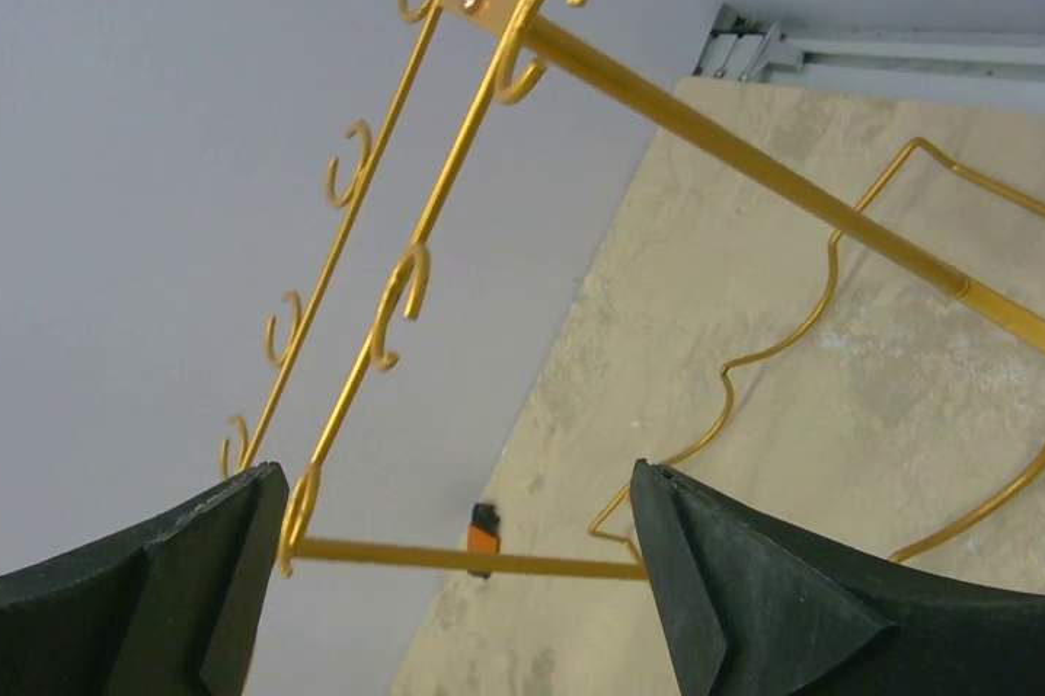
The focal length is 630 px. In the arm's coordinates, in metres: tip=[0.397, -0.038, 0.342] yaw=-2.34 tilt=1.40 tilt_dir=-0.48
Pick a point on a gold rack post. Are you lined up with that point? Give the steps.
Gold rack post: at (616, 80)
Going straight down, the gripper lands at: (1040, 553)
Error right in the picture ≈ 0.029 m, after correcting for the viewing angle (in raw pixels, the point is left of the landing spot)
Error up in the picture ≈ 0.118 m
Picture right, in the arm's axes = (cos(yaw), sin(yaw)) = (cos(-2.34), sin(-2.34)) = (-0.696, -0.718)
Picture up, in the arm's axes = (-sin(yaw), cos(yaw)) = (0.718, -0.696)
Move = error right * picture right + error up * picture up = 0.029 * (-0.696, -0.718) + 0.118 * (0.718, -0.696) = (0.065, -0.103) m
Target = tip + move = (0.397, -0.038) + (0.065, -0.103) = (0.462, -0.141) m
Distance to move = sqrt(0.065^2 + (-0.103)^2) = 0.122 m
Lined up (within 0.02 m)? 0.122 >= 0.02, so no
